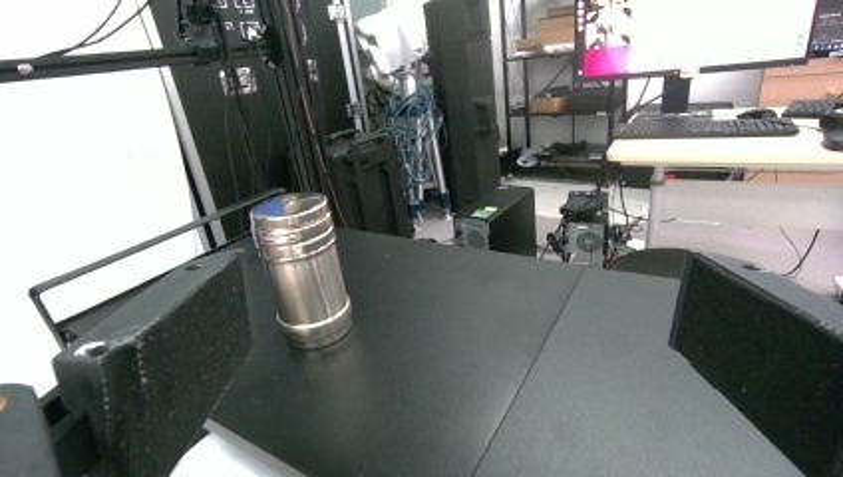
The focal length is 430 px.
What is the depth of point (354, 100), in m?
2.503
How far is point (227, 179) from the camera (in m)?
1.895
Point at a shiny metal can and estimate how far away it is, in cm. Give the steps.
Position in the image: (293, 235)
Edge pixels: (271, 278), (339, 261)
Apparent size = √((339 − 271)² + (278 − 261)²) = 70 px
True size ≈ 3.5 cm
Distance from the camera = focal length × true size ÷ apparent size = 430 × 3.5 ÷ 70 = 21.5 cm
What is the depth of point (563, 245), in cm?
159.1
